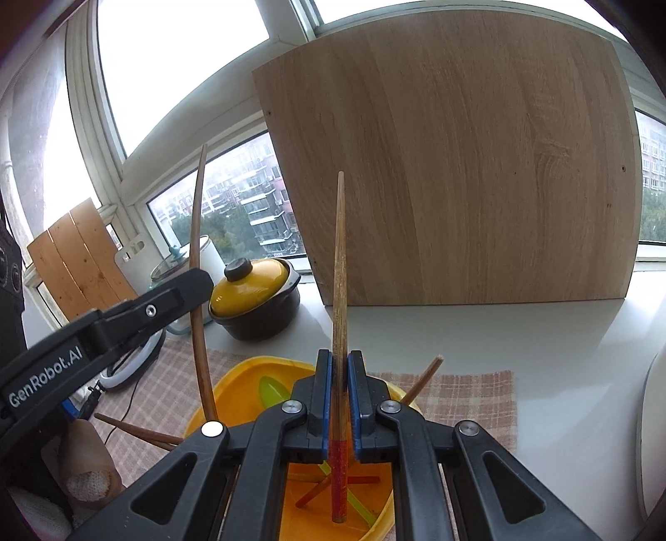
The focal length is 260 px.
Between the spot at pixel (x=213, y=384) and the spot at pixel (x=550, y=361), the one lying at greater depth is the spot at pixel (x=213, y=384).
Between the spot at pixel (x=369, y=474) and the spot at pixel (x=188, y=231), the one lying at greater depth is the spot at pixel (x=188, y=231).
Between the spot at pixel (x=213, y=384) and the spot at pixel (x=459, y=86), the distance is 53.8 cm.
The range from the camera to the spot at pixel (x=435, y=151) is 25.3 cm.
